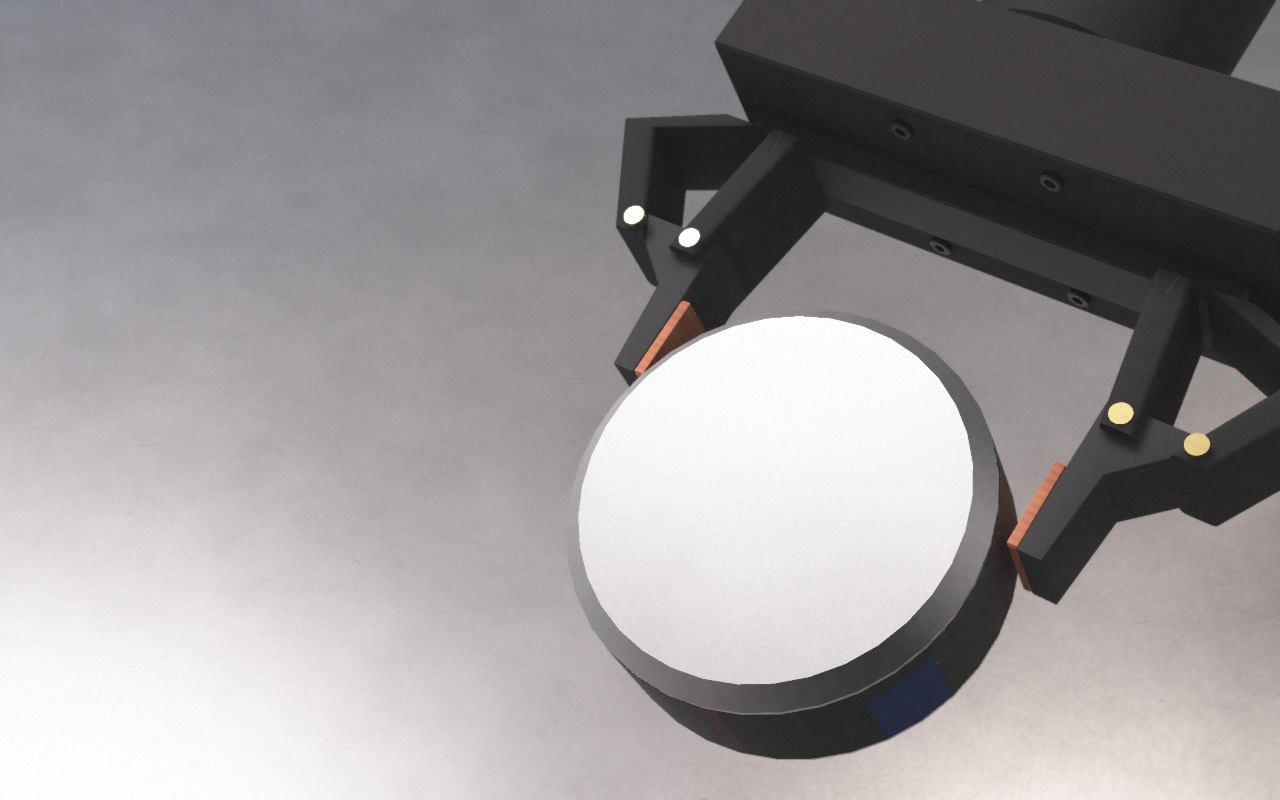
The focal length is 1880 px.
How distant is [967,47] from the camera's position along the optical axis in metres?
0.377

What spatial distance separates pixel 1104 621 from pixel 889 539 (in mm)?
435

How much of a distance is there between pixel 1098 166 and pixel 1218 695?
0.429 metres

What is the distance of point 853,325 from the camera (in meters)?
0.368

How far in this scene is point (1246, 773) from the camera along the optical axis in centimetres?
70.2

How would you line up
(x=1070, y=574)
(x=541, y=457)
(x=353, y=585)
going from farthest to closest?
(x=541, y=457) > (x=353, y=585) > (x=1070, y=574)

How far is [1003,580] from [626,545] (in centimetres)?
7.1

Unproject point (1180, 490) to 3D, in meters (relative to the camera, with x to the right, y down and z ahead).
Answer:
(0.101, 0.017, 0.351)

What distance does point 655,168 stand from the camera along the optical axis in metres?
0.413

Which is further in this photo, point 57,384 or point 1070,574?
point 57,384

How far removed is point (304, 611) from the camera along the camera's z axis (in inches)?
28.73

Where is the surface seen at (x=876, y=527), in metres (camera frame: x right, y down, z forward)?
(0.043, 0.023, 0.345)

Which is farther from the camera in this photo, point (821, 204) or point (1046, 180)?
point (821, 204)

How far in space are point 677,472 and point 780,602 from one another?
0.036 metres

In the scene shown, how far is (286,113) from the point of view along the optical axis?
0.959 metres

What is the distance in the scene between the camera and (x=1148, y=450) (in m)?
0.343

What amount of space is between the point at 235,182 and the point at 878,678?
0.647 m

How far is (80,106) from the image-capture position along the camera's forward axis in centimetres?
95.2

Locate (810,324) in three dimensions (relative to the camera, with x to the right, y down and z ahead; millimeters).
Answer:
(34, -15, 371)

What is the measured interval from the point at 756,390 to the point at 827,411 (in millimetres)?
16

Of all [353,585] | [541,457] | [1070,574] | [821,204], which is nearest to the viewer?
[1070,574]

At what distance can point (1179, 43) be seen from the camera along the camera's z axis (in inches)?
14.88

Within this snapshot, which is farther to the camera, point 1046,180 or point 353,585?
point 353,585
